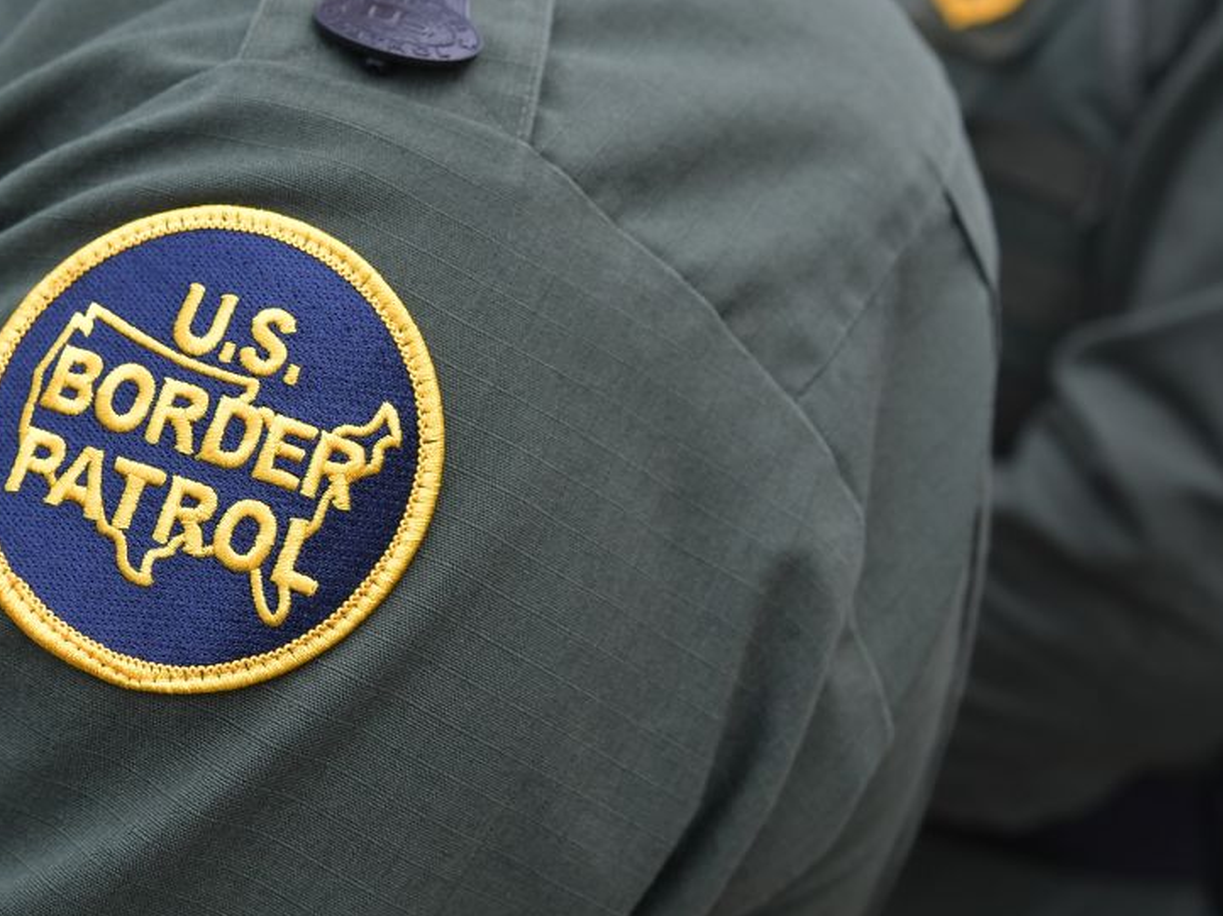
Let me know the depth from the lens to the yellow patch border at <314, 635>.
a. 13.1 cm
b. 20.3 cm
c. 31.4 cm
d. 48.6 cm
d. 48.6 cm
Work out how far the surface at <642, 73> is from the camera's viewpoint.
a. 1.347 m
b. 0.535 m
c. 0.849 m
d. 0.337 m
b. 0.535 m
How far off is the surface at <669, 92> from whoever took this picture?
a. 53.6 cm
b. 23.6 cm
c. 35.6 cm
a. 53.6 cm
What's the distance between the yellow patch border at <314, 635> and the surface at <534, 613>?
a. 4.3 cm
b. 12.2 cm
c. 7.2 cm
a. 4.3 cm
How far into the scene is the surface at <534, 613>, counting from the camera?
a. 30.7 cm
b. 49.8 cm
b. 49.8 cm
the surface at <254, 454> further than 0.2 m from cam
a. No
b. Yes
b. Yes
